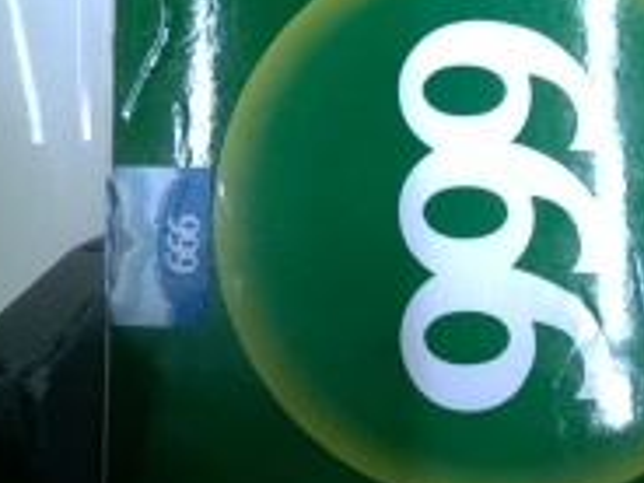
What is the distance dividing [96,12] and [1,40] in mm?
29

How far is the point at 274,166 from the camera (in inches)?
3.07

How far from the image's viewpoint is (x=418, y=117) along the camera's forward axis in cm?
7.6

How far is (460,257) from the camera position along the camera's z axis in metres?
0.08

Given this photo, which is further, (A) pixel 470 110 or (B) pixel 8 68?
(B) pixel 8 68

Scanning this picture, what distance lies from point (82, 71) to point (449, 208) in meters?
0.20

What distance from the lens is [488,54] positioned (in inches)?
2.98

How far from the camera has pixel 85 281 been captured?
0.271ft

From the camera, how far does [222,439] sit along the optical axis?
0.259ft

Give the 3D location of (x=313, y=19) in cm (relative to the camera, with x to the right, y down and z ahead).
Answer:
(-0.1, -2.3, 7.7)

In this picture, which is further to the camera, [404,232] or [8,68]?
[8,68]

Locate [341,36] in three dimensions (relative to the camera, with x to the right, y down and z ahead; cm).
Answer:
(0.2, -2.1, 7.7)

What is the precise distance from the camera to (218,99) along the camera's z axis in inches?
3.09

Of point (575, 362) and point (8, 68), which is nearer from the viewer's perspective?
point (575, 362)

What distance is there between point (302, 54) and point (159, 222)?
0.02m

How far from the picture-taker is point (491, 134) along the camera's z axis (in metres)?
0.08

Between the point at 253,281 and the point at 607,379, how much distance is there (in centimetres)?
3.7

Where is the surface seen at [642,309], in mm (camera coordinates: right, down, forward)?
(33, 7, 74)

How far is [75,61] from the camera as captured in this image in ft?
0.80

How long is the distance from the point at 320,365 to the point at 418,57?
0.03m
